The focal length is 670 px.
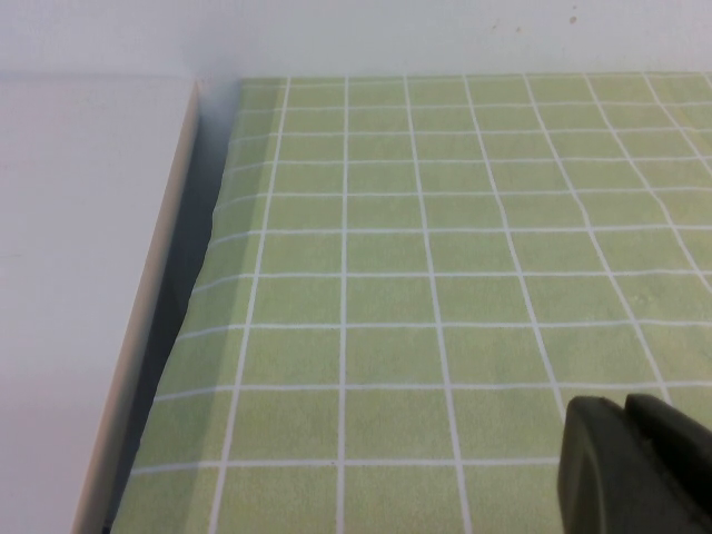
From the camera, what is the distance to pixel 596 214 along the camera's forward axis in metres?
0.413

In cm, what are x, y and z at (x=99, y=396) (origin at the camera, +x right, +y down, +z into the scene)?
(-11.8, 5.6, 31.5)

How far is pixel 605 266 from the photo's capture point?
375mm

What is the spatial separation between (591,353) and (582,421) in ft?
0.783

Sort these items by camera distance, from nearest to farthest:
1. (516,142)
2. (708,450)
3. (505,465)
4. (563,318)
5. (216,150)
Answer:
(708,450) → (505,465) → (563,318) → (516,142) → (216,150)

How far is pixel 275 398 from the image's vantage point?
309 millimetres

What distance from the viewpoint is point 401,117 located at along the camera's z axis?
0.512 meters

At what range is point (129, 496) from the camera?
0.272 metres

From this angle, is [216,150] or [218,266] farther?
[216,150]

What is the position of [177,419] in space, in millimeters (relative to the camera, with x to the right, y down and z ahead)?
(-78, 64, 301)

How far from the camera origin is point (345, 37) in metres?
0.546

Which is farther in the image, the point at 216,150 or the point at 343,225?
the point at 216,150

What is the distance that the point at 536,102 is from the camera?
1.719ft

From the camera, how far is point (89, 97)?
54.7 centimetres

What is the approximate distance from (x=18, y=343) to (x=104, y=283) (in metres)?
0.054

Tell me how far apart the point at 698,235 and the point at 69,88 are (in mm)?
483

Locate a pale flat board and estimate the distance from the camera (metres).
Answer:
[78,277], 0.379 metres

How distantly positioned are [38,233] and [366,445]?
25.2 cm
